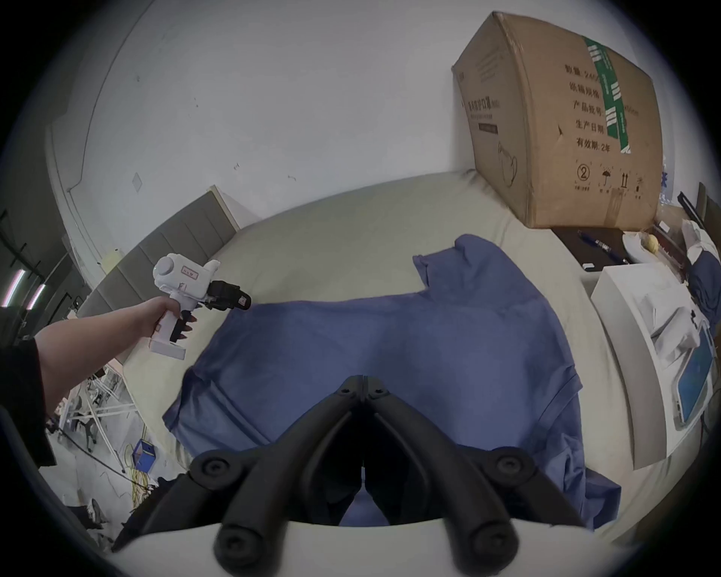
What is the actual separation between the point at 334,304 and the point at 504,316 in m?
0.280

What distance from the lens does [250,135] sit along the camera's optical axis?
2.869 ft

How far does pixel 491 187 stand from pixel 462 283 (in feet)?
1.682

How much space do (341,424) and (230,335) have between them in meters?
0.432

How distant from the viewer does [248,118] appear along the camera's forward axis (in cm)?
80.4

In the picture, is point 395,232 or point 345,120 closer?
point 395,232

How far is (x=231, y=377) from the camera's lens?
1.034 feet

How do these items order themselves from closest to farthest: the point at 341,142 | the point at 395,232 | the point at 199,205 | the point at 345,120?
1. the point at 395,232
2. the point at 345,120
3. the point at 341,142
4. the point at 199,205

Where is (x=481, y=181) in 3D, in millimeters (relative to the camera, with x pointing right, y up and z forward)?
(452, 402, 650)

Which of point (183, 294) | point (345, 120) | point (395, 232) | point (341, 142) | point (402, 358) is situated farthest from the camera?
point (341, 142)

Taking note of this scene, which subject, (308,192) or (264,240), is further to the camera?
(308,192)

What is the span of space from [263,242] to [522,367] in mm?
924

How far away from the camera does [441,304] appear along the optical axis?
0.306 metres

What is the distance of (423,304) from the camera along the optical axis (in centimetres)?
31.7

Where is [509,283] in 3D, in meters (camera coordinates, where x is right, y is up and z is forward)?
(0.238, 0.009, 0.287)

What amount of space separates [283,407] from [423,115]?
1084 millimetres

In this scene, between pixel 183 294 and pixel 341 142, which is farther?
pixel 341 142

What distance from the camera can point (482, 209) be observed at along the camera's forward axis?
486mm

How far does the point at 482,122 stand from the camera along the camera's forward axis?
486 millimetres

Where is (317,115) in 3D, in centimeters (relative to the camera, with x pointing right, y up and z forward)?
(-19.9, 82.0, 77.8)

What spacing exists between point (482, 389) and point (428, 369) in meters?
0.070

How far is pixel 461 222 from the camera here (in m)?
0.463

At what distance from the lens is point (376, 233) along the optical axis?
0.543 metres
